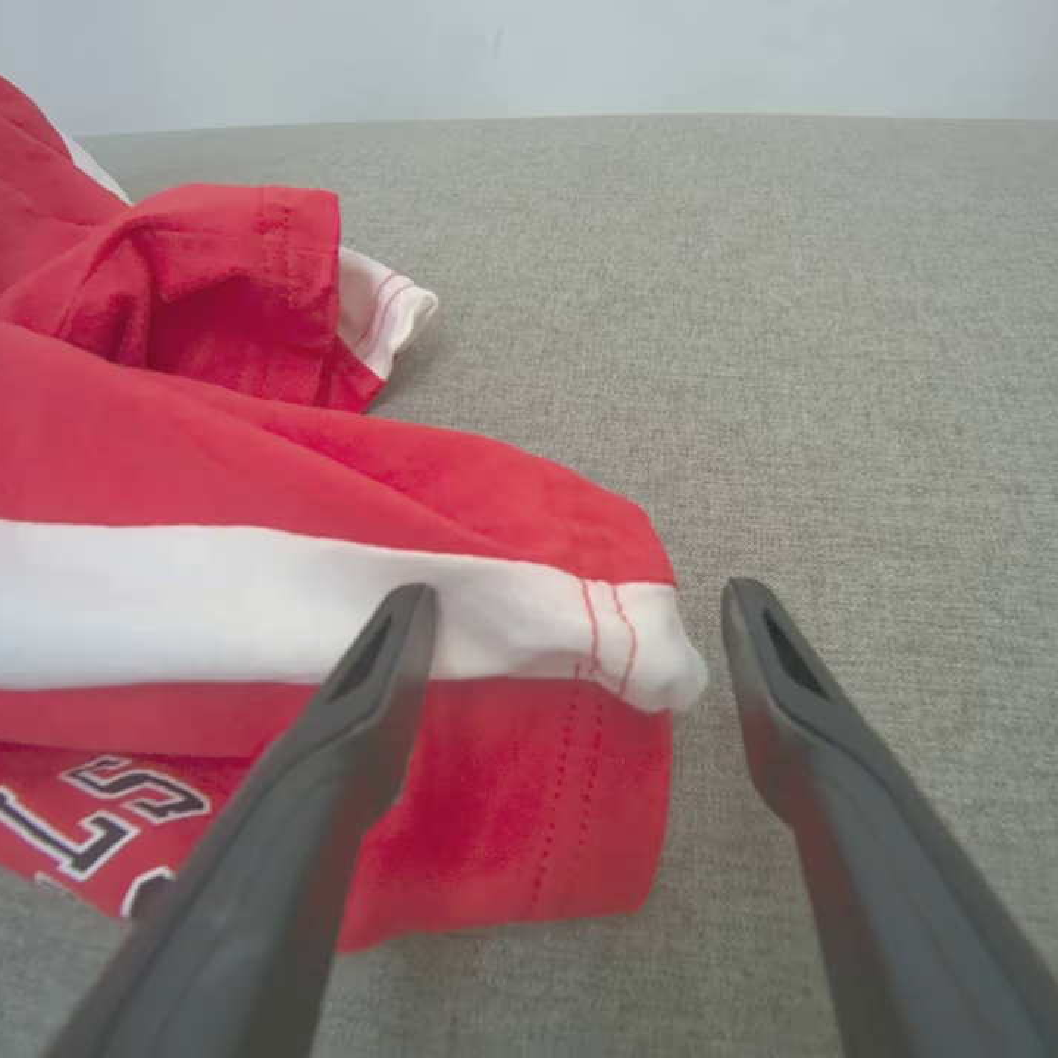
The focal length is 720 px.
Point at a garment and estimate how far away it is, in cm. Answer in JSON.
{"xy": [50, 519], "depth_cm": 11.7}
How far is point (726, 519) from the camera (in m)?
0.163
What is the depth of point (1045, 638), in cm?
14.3
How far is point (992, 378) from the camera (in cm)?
19.0
